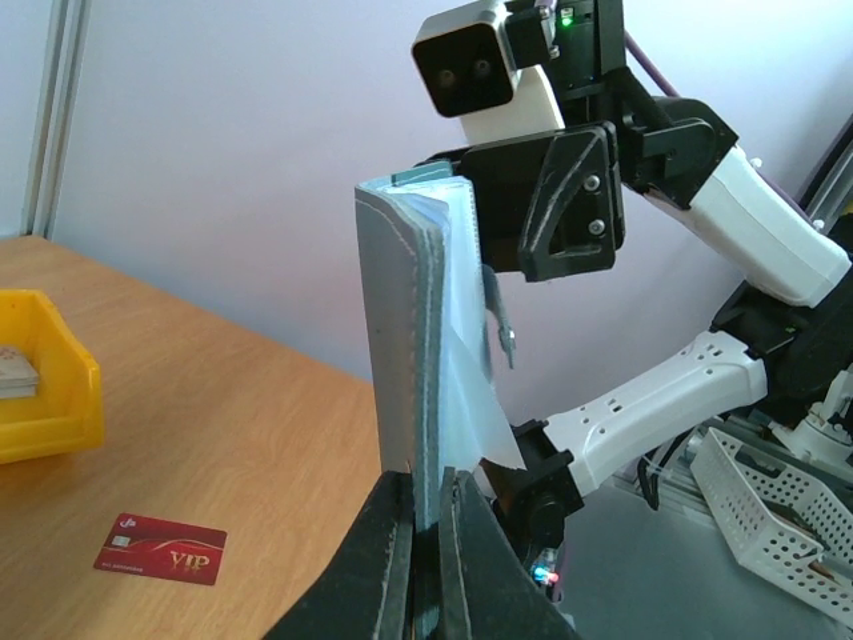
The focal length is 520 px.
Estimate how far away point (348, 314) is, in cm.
77.5
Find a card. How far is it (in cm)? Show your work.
Pixel: (152, 547)
Edge pixels: (106, 540), (220, 560)
Size in the image = sqrt((220 - 106)^2 + (560 - 540)^2) = 116 px
Physical size: about 8.5 cm
Distance from the camera = focal length * physical size / size in the image = 520 * 8.5 / 116 = 38.1 cm
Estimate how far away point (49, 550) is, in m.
0.366
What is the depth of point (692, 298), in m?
0.714
